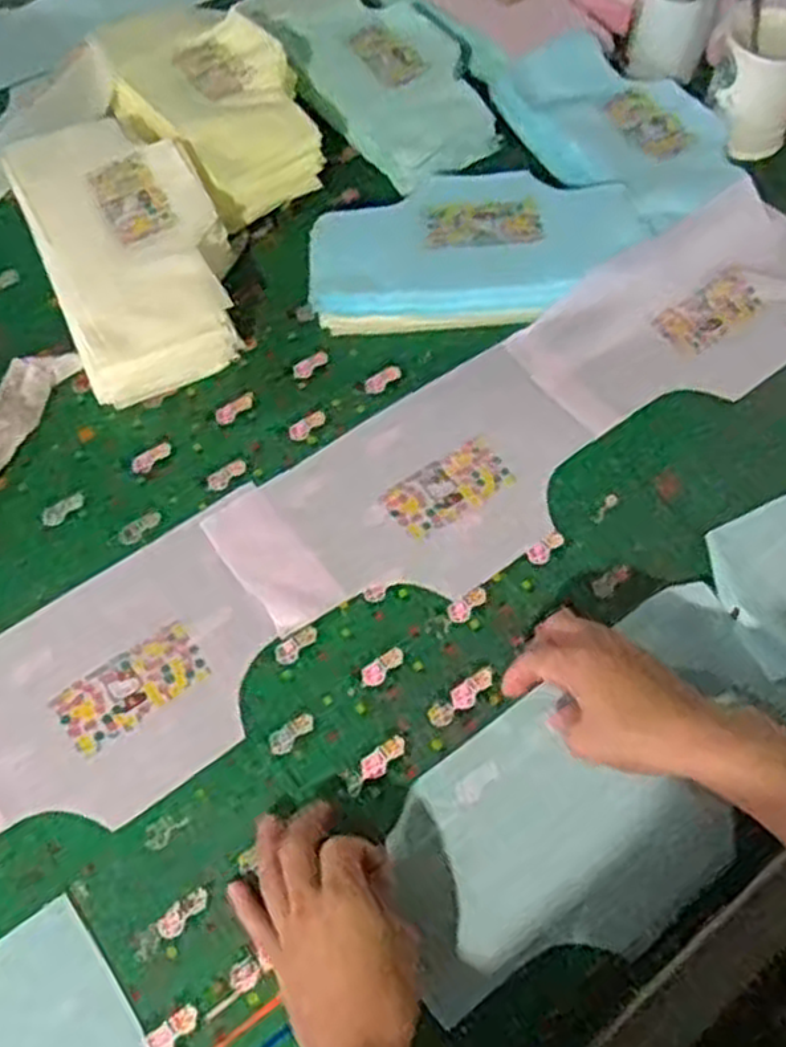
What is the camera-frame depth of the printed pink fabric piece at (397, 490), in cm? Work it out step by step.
Edges: (257, 602), (573, 418)
True size across the view ≈ 28.4 cm
Apparent size = √((573 - 257)² + (602 - 418)²) = 366 px
Focal length ≈ 950 px
Depth = focal length · true size / apparent size = 950 · 28.4 / 366 = 73.7 cm
